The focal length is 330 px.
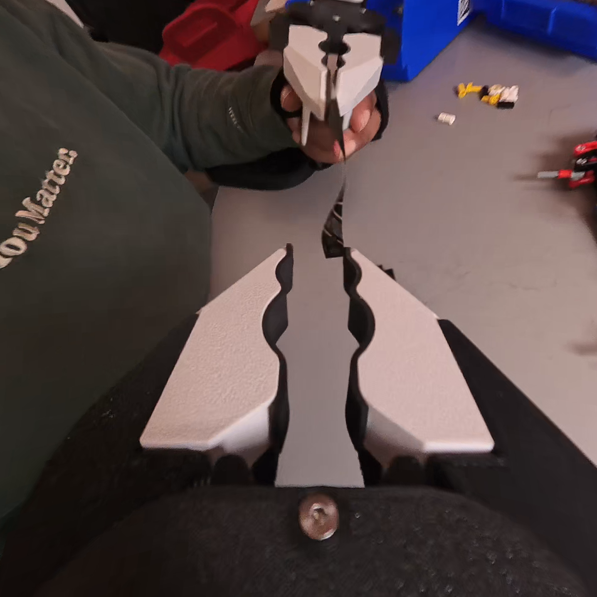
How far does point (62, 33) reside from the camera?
0.32 meters

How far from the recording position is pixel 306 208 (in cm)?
37.2

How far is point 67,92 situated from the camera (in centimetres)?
30.5

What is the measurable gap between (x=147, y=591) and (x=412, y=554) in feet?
0.11

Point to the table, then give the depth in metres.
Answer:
(462,228), 0.280 metres

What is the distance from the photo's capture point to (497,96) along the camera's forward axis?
336mm

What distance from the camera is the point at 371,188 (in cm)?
34.8

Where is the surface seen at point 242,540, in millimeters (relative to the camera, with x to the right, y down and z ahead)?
(-7, 33, 50)

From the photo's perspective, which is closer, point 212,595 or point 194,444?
point 212,595

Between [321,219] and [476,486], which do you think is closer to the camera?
[476,486]

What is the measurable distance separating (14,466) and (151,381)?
222 millimetres

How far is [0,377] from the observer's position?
0.22m

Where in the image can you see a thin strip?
[335, 228]

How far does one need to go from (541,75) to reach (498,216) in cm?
21.1

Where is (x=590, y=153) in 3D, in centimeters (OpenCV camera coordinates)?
(23.1, -11.6, 23.9)

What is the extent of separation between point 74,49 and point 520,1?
1.556 ft

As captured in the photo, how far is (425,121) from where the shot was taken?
0.37 m

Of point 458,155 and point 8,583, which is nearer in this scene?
point 8,583

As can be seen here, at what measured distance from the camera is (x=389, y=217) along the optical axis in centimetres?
31.8
